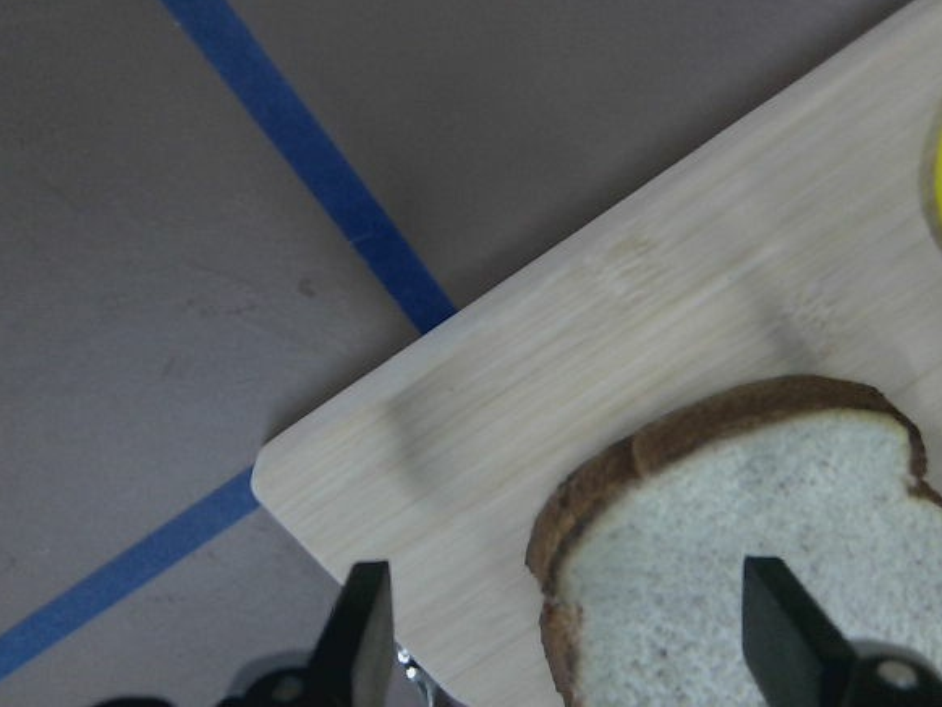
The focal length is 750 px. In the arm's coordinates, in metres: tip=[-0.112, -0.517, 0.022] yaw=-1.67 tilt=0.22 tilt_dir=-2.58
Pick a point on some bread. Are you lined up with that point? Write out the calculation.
Bread: pixel (801, 468)
Where the gripper would land: (555, 566)
Error right in the picture: about 0.056 m
Error up in the picture: about 0.020 m
Picture right, in the arm's axes = (cos(yaw), sin(yaw)) = (cos(-1.67), sin(-1.67)) = (-0.099, -0.995)
Picture up, in the arm's axes = (-sin(yaw), cos(yaw)) = (0.995, -0.099)
Move = error right * picture right + error up * picture up = 0.056 * (-0.099, -0.995) + 0.020 * (0.995, -0.099) = (0.014, -0.058) m
Target = tip + move = (-0.112, -0.517) + (0.014, -0.058) = (-0.098, -0.575) m
Distance to move = sqrt(0.014^2 + (-0.058)^2) = 0.060 m
Lined up (within 0.02 m)? 0.060 >= 0.02, so no
